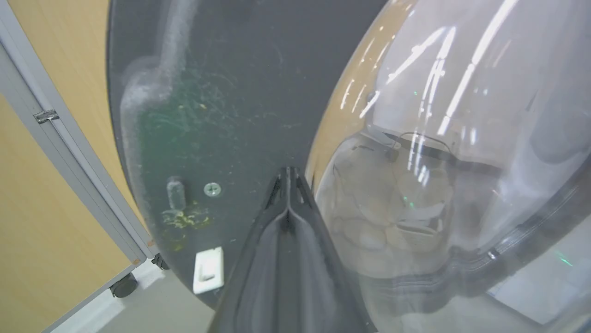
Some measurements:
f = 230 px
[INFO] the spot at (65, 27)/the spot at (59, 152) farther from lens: spot at (59, 152)
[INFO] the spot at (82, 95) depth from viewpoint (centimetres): 43
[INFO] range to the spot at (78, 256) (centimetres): 55
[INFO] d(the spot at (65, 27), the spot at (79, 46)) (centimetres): 4
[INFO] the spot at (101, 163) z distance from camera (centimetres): 50
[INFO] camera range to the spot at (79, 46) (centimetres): 40
